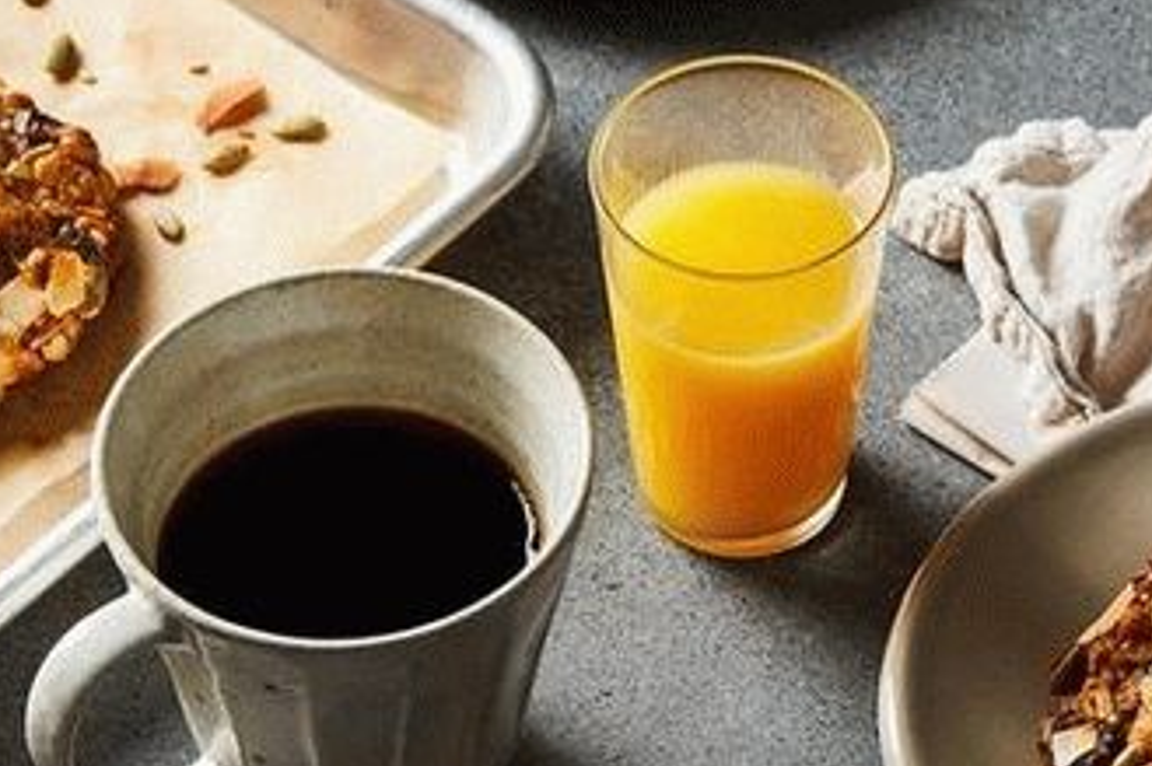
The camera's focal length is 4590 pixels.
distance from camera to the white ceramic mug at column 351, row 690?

Around 31.4 in.

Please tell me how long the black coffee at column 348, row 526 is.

Around 2.7 in.

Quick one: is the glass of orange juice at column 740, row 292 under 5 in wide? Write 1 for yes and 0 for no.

1

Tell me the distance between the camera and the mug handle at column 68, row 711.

Around 31.6 in.

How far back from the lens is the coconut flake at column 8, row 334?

Around 37.1 in.

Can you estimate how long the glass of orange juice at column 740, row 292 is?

Around 3.8 in.

